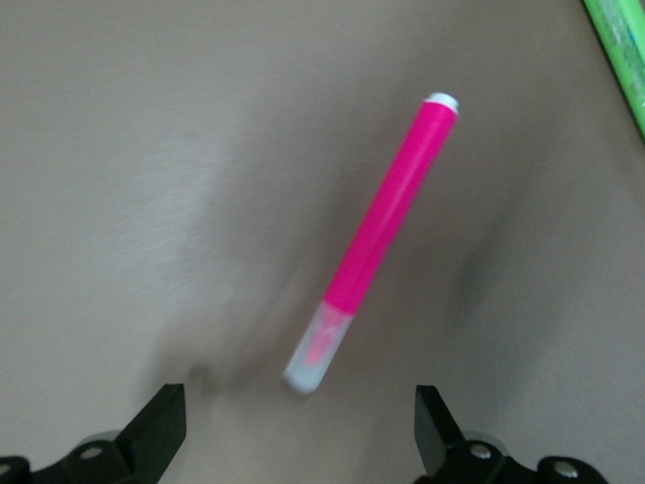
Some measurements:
Input: how far is the spot at pixel (184, 153) from the spot at pixel (492, 389) in real life
Report lengths in inches. Roughly is fine.
Output: 7 inches
Input: what is distance of the spot at pixel (319, 167) to the camera
Report lengths in inches. Roughly is fine.
Output: 6 inches
Input: What's the depth of the spot at pixel (171, 231) in this frame? Report lengths in inches. Roughly is fine.
Output: 6 inches
Input: How far apart, point to point, are the spot at pixel (171, 231) and the spot at pixel (540, 410)? Report lengths in inches. Roughly is fine.
Output: 7 inches
Input: Determine the distance from the spot at pixel (608, 245) to the spot at pixel (234, 147). Report lengths in inches. Roughly is fine.
Output: 7 inches
Input: How far away from the viewer does the spot at pixel (608, 245) sit? Report lengths in inches. Roughly is fine.
Output: 7 inches
